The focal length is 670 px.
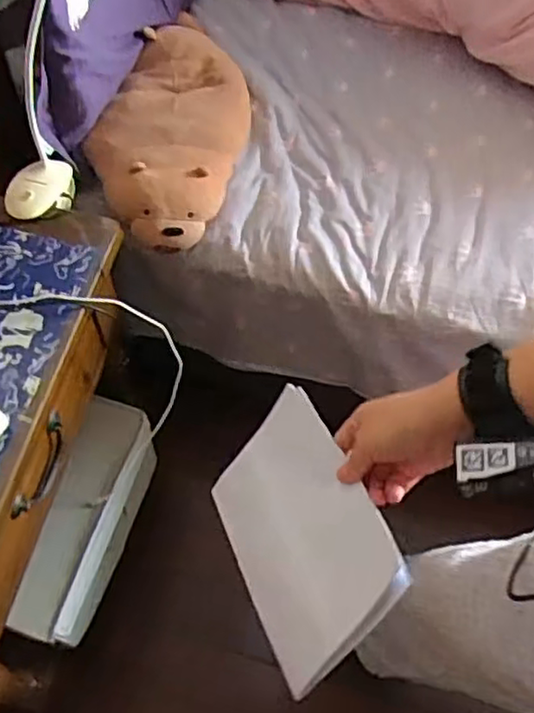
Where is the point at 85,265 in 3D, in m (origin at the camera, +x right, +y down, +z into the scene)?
(-0.222, -0.114, 0.820)

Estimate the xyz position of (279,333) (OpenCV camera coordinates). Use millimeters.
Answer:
(20, -39, 1082)

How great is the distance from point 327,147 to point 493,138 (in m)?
0.28

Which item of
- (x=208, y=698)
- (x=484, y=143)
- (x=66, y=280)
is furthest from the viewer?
(x=208, y=698)

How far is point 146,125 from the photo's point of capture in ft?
3.12

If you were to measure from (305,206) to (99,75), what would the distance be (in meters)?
0.35

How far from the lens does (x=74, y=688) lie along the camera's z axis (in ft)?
4.14

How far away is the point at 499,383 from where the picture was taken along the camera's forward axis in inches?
18.56

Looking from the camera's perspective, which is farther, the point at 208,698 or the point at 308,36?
the point at 208,698

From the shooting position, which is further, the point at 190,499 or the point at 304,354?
the point at 190,499

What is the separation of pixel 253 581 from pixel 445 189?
680 millimetres

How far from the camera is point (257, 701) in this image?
132.1cm

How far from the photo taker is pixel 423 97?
1097 millimetres

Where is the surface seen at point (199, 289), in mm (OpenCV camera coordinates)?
(-106, -107, 1046)

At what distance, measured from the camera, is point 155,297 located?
109.1cm

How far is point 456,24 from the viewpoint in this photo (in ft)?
3.64

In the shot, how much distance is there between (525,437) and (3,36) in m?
0.80

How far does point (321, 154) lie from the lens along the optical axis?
1031 mm

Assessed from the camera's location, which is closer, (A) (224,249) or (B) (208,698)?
(A) (224,249)

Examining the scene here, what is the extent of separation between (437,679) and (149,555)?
601 mm

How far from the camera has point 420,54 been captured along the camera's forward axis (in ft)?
3.71

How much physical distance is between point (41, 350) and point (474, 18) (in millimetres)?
873

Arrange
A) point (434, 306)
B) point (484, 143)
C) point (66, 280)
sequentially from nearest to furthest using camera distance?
1. point (66, 280)
2. point (434, 306)
3. point (484, 143)
